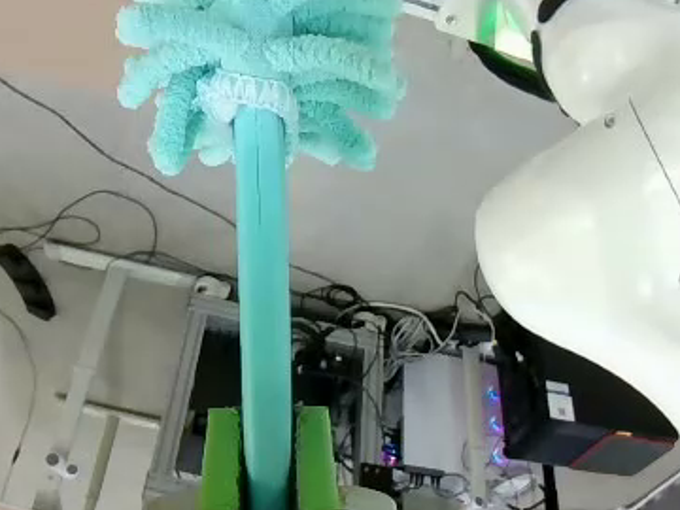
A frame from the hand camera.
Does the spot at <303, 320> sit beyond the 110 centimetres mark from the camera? Yes
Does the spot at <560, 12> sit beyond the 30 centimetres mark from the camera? Yes
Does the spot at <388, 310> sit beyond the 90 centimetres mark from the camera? Yes
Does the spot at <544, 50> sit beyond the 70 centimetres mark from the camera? No
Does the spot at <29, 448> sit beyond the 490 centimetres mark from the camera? No
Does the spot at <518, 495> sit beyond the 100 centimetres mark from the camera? Yes
